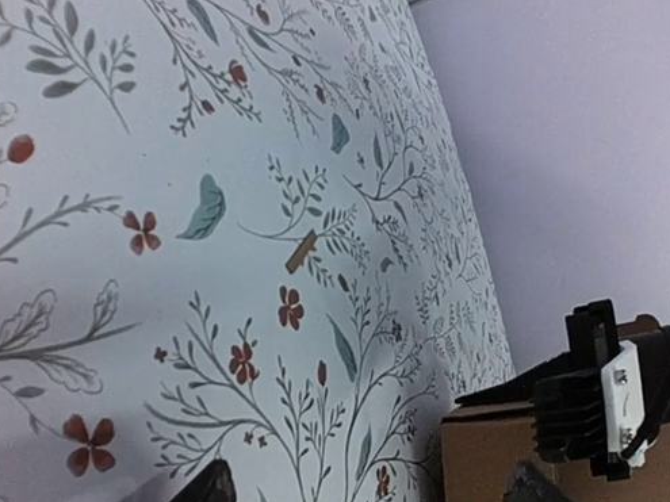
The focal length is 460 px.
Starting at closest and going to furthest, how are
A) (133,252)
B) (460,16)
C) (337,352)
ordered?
(133,252)
(337,352)
(460,16)

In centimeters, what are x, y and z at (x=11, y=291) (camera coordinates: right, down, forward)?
(-6.5, 0.8, 7.7)

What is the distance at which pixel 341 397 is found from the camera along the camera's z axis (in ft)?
0.599

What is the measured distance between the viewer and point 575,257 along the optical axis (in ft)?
2.128

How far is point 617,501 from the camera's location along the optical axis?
22.2cm

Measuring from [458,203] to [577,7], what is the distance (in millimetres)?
425

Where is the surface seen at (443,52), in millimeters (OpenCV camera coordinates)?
(178, -334, 710)

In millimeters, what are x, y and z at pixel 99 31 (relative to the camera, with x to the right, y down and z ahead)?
(-68, -61, 110)

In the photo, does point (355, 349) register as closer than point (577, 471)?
Yes

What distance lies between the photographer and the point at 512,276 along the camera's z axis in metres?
0.694

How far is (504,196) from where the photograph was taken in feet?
2.262

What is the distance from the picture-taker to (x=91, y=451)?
0.083 metres

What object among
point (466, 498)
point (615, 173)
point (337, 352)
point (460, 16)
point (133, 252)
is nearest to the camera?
point (133, 252)

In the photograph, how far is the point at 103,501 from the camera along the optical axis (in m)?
0.081

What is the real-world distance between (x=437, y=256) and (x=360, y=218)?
151 mm

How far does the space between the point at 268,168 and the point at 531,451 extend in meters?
0.189

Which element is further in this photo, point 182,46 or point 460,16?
point 460,16

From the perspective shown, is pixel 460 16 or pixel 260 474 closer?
pixel 260 474

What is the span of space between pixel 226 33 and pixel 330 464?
0.569ft

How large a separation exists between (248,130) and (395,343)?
141mm

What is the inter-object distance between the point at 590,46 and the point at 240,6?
65.2 centimetres

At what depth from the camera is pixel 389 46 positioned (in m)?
0.432

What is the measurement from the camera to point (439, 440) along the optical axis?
27.2 centimetres
